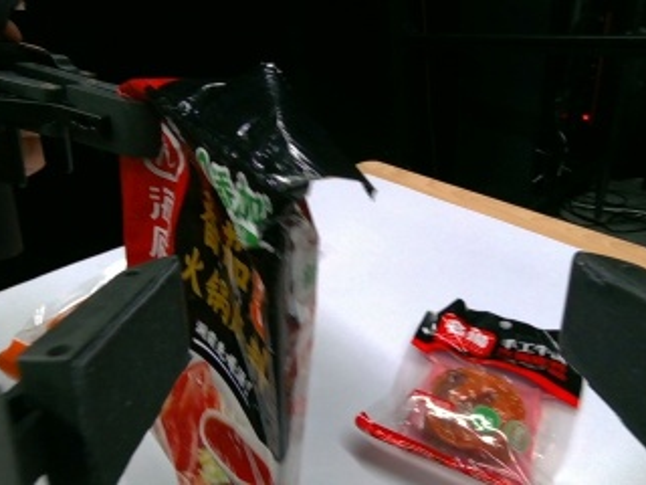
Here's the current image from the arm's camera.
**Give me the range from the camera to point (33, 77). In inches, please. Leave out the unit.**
8.0

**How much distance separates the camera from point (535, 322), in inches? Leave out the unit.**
13.6

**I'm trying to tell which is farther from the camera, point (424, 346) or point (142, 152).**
point (424, 346)

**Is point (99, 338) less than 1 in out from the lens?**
no

